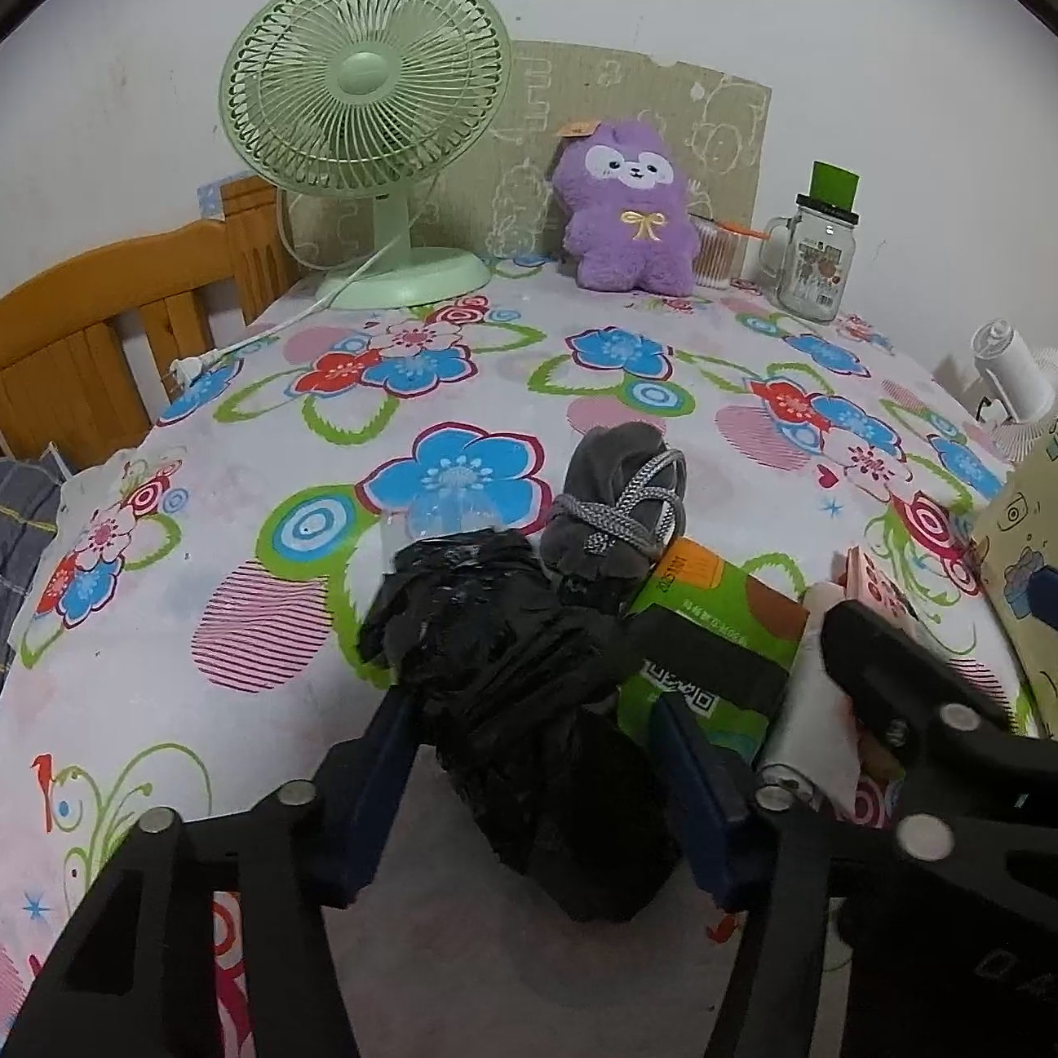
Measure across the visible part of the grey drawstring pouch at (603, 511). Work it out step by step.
Real size ≈ 3.8 cm
Edges: (561, 495), (671, 539)
Size in pixels = sqrt((671 - 561)^2 + (539 - 495)^2) = 118 px
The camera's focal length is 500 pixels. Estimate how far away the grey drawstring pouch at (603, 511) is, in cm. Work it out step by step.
Depth = focal length * real size / size in pixels = 500 * 3.8 / 118 = 16.1 cm
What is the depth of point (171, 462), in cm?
22.9
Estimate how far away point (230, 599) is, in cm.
17.1
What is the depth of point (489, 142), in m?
0.408
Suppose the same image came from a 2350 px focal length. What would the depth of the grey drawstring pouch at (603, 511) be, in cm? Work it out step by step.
Depth = focal length * real size / size in pixels = 2350 * 3.8 / 118 = 75.7 cm
